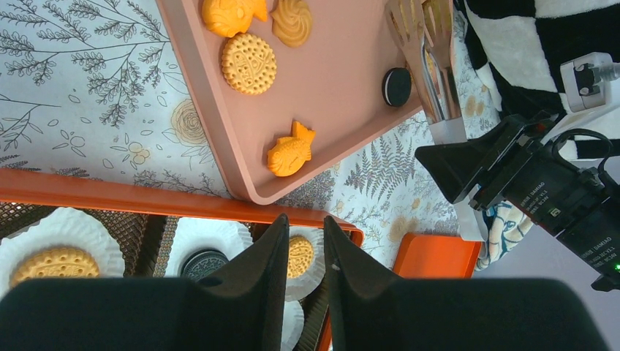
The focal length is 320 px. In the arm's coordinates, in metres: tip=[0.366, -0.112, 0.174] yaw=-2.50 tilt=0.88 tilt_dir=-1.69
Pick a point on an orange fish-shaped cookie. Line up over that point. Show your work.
Orange fish-shaped cookie: at (289, 153)
Going straight down, the gripper lands at: (186, 160)
Offset right in the picture ≈ 0.083 m
Offset up in the picture ≈ 0.002 m
Picture right, in the arm's axes = (cos(yaw), sin(yaw)) = (cos(-2.50), sin(-2.50)) = (-0.801, -0.598)
Picture up, in the arm's axes = (-sin(yaw), cos(yaw)) = (0.598, -0.801)
Move = offset right * picture right + offset up * picture up = 0.083 * (-0.801, -0.598) + 0.002 * (0.598, -0.801) = (-0.065, -0.051) m
Goal = tip + move = (0.366, -0.112) + (-0.065, -0.051) = (0.301, -0.163) m
Length of the move = sqrt((-0.065)^2 + (-0.051)^2) = 0.083 m
Lined up already (within 0.02 m)? 0.083 >= 0.02, so no
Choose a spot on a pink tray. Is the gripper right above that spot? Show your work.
Pink tray: at (324, 94)
Going straight down, the gripper lands at: (186, 160)
Offset right in the picture ≈ 0.139 m
Offset up in the picture ≈ 0.054 m
Picture right, in the arm's axes = (cos(yaw), sin(yaw)) = (cos(-2.50), sin(-2.50)) = (-0.801, -0.598)
Picture up, in the arm's axes = (-sin(yaw), cos(yaw)) = (0.598, -0.801)
Move = offset right * picture right + offset up * picture up = 0.139 * (-0.801, -0.598) + 0.054 * (0.598, -0.801) = (-0.079, -0.126) m
Goal = tip + move = (0.366, -0.112) + (-0.079, -0.126) = (0.287, -0.238) m
Length of the move = sqrt((-0.079)^2 + (-0.126)^2) = 0.149 m
Lined up (within 0.02 m)? 0.149 >= 0.02, so no
